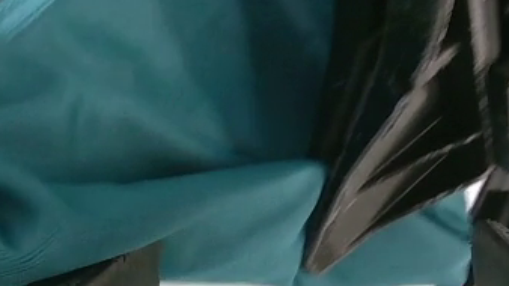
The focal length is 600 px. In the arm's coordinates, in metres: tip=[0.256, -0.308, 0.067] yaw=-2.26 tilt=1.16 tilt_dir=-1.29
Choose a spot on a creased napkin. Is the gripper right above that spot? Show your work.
Creased napkin: pixel (136, 133)
Going straight down, the gripper lands at: (210, 220)
Gap right in the picture ~ -0.008 m
Gap up in the picture ~ 0.026 m
Picture right, in the arm's axes = (cos(yaw), sin(yaw)) = (cos(-2.26), sin(-2.26)) = (-0.636, -0.772)
Picture up, in the arm's axes = (-sin(yaw), cos(yaw)) = (0.772, -0.636)
Move = gap right * picture right + gap up * picture up = -0.008 * (-0.636, -0.772) + 0.026 * (0.772, -0.636) = (0.025, -0.010) m
Target = tip + move = (0.256, -0.308) + (0.025, -0.010) = (0.281, -0.318) m
Distance to move = sqrt(0.025**2 + (-0.010)**2) = 0.027 m
Lined up (within 0.02 m)? 0.027 >= 0.02, so no
